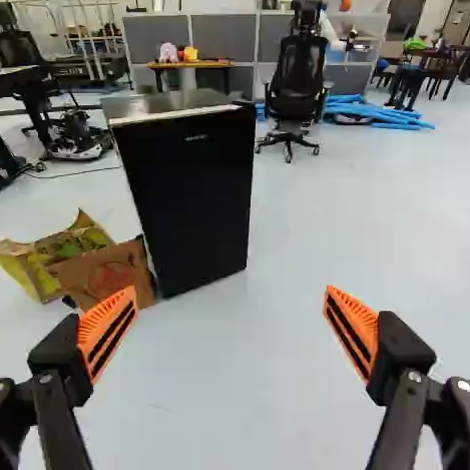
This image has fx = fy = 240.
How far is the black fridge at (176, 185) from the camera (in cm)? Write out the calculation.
True size ≈ 43.8 cm
Edges: (133, 199), (252, 161)
Size in pixels = √((252 - 133)² + (199 - 161)²) = 125 px
Distance = focal length · true size / size in pixels = 240 · 43.8 / 125 = 84.1 cm
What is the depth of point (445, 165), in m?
2.25
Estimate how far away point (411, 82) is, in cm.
334.6
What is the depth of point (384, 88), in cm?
478.4
